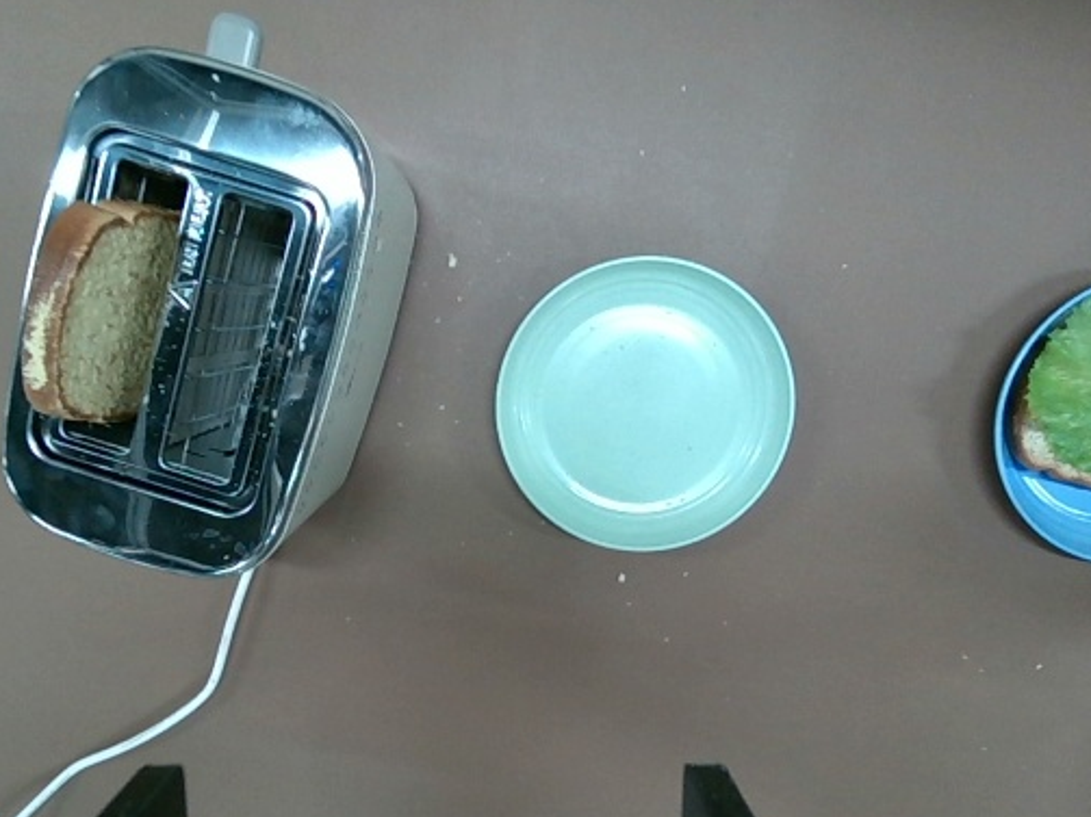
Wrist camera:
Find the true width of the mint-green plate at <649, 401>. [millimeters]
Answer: 200 millimetres.
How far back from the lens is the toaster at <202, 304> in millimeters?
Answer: 410 millimetres.
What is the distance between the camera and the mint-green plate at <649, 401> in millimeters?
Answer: 578 millimetres.
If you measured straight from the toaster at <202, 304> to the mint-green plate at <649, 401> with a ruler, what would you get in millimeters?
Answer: 304 millimetres.
